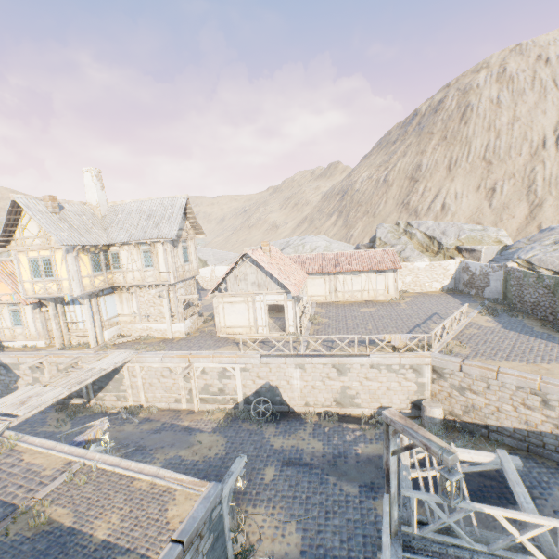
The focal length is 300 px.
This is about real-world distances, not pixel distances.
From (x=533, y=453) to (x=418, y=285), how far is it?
1878 cm

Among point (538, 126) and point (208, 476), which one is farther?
point (538, 126)

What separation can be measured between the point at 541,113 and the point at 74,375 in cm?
8075

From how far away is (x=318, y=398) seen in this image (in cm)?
1655

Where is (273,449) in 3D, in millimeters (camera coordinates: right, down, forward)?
(-297, 8104, 14121)

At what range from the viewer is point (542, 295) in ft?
62.2

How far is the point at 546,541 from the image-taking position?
631 centimetres

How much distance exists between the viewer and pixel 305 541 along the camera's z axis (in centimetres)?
975

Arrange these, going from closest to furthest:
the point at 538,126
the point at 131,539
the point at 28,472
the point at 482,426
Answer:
1. the point at 131,539
2. the point at 28,472
3. the point at 482,426
4. the point at 538,126

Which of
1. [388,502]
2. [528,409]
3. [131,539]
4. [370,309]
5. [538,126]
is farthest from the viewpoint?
[538,126]

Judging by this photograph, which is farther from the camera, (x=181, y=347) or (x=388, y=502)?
(x=181, y=347)

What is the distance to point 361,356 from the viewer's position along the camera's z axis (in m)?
15.8

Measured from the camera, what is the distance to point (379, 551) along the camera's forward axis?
653cm

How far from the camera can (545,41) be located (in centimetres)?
6726

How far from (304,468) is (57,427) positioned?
14.4 m

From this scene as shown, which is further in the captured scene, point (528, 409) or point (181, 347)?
point (181, 347)

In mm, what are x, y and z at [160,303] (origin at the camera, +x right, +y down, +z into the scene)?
(-8535, 1751, 21540)

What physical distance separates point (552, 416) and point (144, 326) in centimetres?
2341

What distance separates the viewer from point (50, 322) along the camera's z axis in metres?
22.2

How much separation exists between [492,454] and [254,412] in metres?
11.3

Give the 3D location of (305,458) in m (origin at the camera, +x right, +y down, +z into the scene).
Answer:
(1.19, 8.10, 13.36)

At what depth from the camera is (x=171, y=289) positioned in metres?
21.1

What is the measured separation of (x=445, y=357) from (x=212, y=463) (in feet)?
40.1
